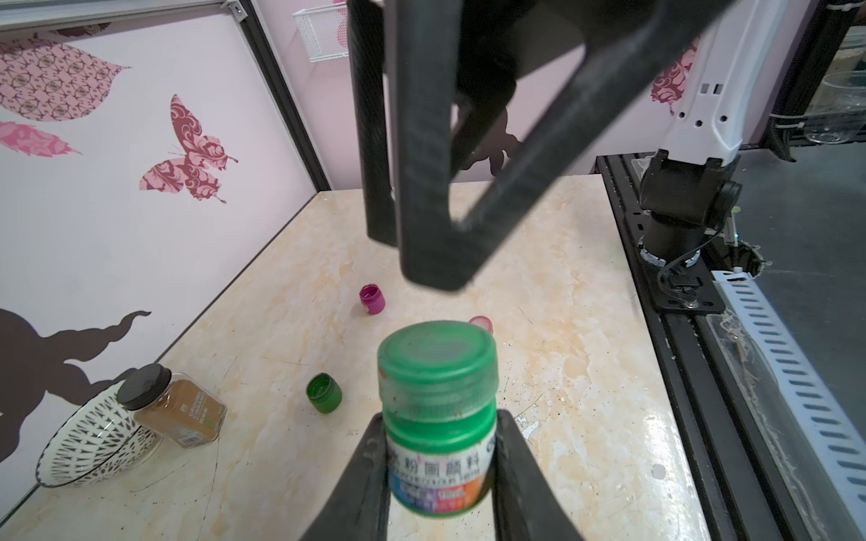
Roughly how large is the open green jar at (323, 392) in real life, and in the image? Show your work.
Real span ≈ 4.4 cm
Edges: (312, 378), (336, 408)
Apparent span = √((336 − 312)² + (408 − 378)²) = 38 px
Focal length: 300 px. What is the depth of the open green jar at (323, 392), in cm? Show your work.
Depth = focal length × real span ÷ apparent span = 300 × 4.4 ÷ 38 = 34.7 cm
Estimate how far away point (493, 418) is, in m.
0.080
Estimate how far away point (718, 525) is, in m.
0.234
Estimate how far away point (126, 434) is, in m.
0.376
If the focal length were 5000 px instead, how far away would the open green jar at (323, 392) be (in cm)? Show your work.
Depth = focal length × real span ÷ apparent span = 5000 × 4.4 ÷ 38 = 578.9 cm
